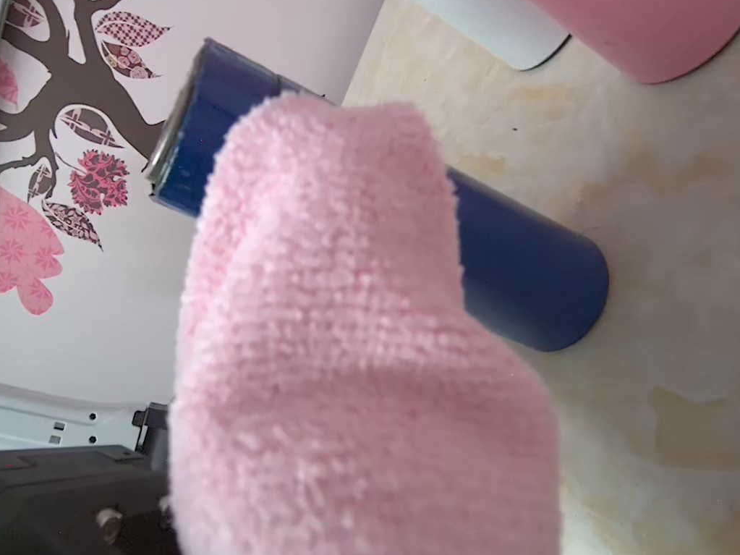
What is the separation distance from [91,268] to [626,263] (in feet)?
2.233

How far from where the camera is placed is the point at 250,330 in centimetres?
5.5

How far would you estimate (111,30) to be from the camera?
0.590 metres

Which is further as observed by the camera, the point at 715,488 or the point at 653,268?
the point at 653,268

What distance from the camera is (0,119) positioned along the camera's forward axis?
0.571m

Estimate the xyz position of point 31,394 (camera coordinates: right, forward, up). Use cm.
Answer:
(-29.8, 39.5, -9.6)

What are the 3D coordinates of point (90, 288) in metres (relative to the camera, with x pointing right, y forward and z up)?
(-0.423, 0.684, -0.015)

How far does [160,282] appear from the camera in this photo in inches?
28.42

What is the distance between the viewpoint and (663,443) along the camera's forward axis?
0.745 ft

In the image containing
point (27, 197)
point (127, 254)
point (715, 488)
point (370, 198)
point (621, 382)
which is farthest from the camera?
point (127, 254)

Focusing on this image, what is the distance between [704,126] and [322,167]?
0.257m

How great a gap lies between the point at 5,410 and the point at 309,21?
58.1cm

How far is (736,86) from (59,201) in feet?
2.344

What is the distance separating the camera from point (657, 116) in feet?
0.897

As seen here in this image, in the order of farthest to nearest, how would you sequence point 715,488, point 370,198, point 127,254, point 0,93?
point 127,254, point 0,93, point 715,488, point 370,198

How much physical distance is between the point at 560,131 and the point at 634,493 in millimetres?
200

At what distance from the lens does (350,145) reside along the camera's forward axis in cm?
6.1

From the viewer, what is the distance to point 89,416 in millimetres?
410

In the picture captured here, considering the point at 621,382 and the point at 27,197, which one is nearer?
the point at 621,382

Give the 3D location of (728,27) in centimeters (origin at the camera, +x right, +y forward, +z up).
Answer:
(16.5, 24.8, 10.9)

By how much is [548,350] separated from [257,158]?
248 mm

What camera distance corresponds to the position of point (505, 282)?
0.240 meters

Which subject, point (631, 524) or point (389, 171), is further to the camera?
point (631, 524)
